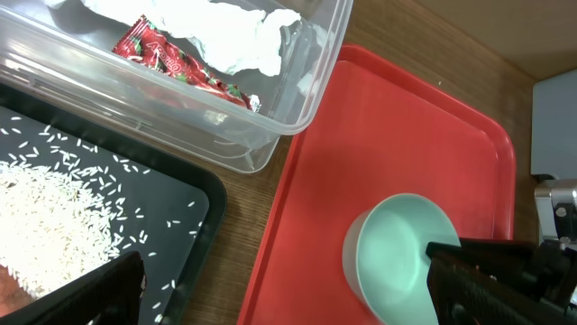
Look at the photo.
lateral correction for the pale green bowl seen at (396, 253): Right
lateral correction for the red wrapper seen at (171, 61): Left
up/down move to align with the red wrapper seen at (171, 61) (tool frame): 3.9 cm up
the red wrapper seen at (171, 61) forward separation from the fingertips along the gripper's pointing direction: 20.5 cm
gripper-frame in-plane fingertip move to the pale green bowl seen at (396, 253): 11.1 cm right, 14.5 cm down
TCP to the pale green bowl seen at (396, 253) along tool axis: 16.1 cm
